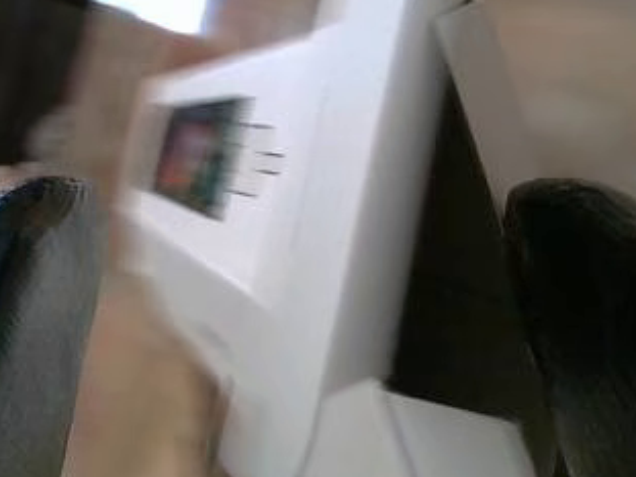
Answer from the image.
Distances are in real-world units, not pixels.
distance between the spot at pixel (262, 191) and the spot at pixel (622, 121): 8 cm
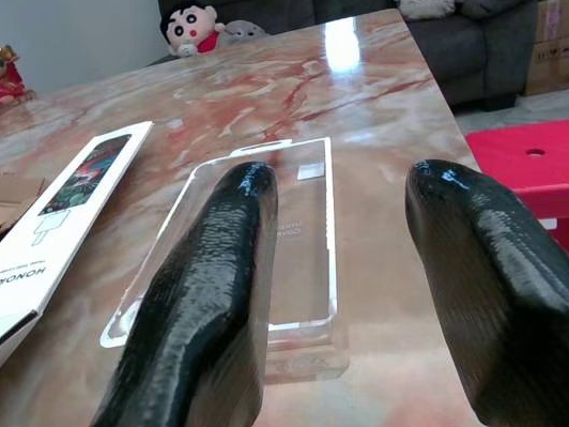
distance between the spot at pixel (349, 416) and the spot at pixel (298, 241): 11 cm
